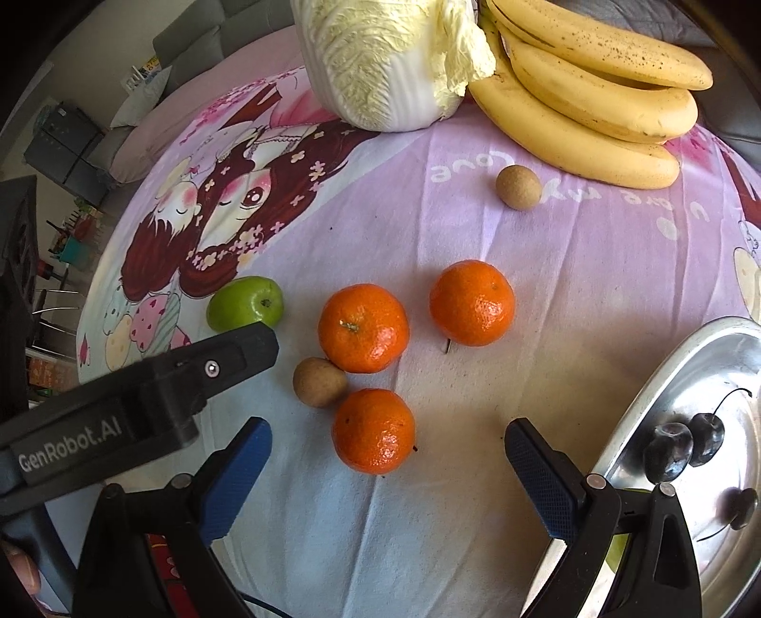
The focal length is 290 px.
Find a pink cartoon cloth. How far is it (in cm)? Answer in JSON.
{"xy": [310, 202], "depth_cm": 17.9}
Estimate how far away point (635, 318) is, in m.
0.10
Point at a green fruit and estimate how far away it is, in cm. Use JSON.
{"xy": [244, 301], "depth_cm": 14.2}
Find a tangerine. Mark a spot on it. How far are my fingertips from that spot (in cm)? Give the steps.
Where the fingertips would meet: at (388, 415), depth ≈ 12.9 cm
Tangerine: at (363, 329), depth ≈ 11.6 cm
Forward = object depth − fingertip depth = 11.6 − 12.9 = -1.3 cm
Right of the fingertips ≈ -1.0 cm
Down from the fingertips ≈ -3.9 cm
Distance = √(forward² + right² + down²) = √((-1.3)² + (-1.0)² + (-3.9)²) = 4.2 cm
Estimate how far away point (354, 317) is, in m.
0.12
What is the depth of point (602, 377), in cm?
10.6
